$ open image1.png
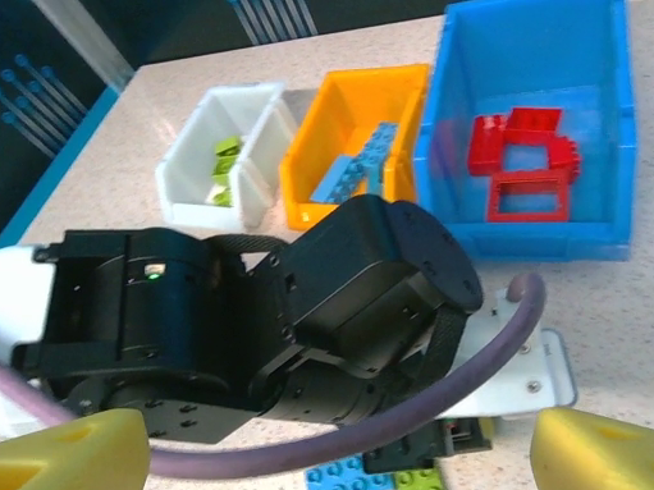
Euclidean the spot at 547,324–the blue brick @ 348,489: 20 cm
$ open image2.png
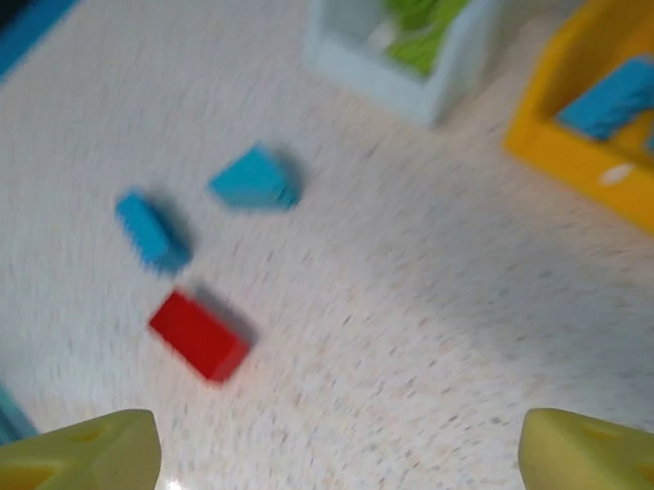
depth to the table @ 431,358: 30 cm
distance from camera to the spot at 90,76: 48 cm
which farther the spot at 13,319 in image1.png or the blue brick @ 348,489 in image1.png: the blue brick @ 348,489 in image1.png
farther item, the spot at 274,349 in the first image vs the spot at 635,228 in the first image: the spot at 635,228 in the first image
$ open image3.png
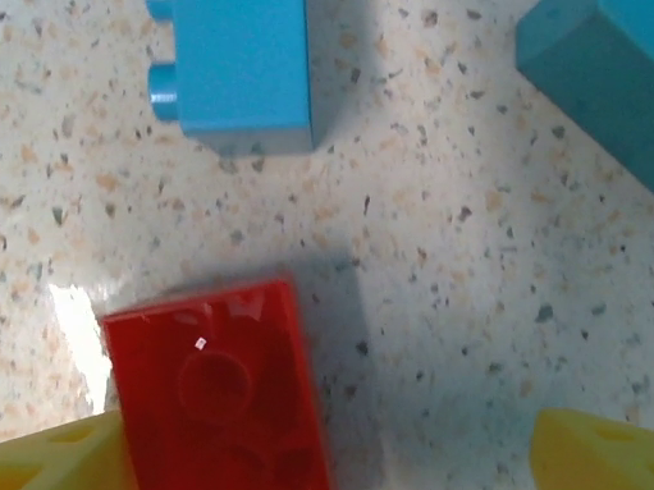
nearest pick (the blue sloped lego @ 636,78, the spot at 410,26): the blue sloped lego @ 636,78
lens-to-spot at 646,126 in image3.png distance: 9 cm
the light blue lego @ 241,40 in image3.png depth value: 7 cm
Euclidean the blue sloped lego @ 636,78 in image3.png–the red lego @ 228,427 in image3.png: 9 cm
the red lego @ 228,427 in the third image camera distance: 8 cm
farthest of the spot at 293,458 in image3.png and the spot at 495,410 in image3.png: the spot at 495,410 in image3.png
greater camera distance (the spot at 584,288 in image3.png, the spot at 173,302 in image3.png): the spot at 584,288 in image3.png
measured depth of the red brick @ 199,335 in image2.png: 31 cm
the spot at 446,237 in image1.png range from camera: 23 cm
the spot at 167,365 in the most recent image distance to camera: 8 cm
